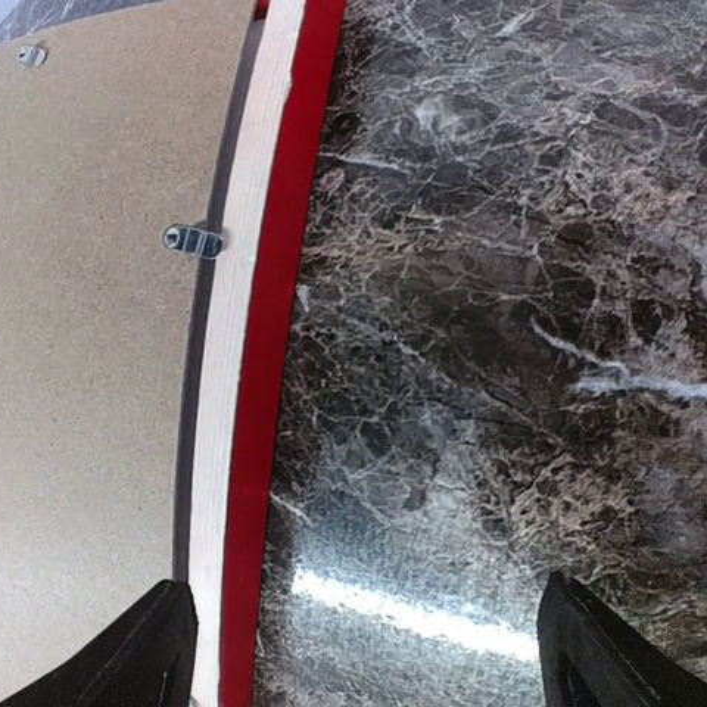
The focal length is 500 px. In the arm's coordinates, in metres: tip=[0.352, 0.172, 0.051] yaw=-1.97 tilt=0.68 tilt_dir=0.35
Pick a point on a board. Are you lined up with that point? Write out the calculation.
Board: at (40, 368)
Going straight down, the gripper lands at: (440, 549)
Error right in the picture: about -0.155 m
Error up in the picture: about 0.050 m
Picture right, in the arm's axes = (cos(yaw), sin(yaw)) = (cos(-1.97), sin(-1.97)) = (-0.389, -0.921)
Picture up, in the arm's axes = (-sin(yaw), cos(yaw)) = (0.921, -0.389)
Move = error right * picture right + error up * picture up = -0.155 * (-0.389, -0.921) + 0.050 * (0.921, -0.389) = (0.106, 0.123) m
Goal = tip + move = (0.352, 0.172) + (0.106, 0.123) = (0.458, 0.295) m
Distance to move = sqrt(0.106^2 + 0.123^2) = 0.162 m
Lined up (within 0.02 m)? 0.162 >= 0.02, so no
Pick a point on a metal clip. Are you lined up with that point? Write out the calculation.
Metal clip: at (190, 239)
Going straight down, the gripper lands at: (440, 549)
Error right in the picture: about -0.070 m
Error up in the picture: about 0.089 m
Picture right, in the arm's axes = (cos(yaw), sin(yaw)) = (cos(-1.97), sin(-1.97)) = (-0.389, -0.921)
Picture up, in the arm's axes = (-sin(yaw), cos(yaw)) = (0.921, -0.389)
Move = error right * picture right + error up * picture up = -0.070 * (-0.389, -0.921) + 0.089 * (0.921, -0.389) = (0.109, 0.030) m
Goal = tip + move = (0.352, 0.172) + (0.109, 0.030) = (0.461, 0.202) m
Distance to move = sqrt(0.109^2 + 0.030^2) = 0.113 m
Lined up (within 0.02 m)? 0.113 >= 0.02, so no
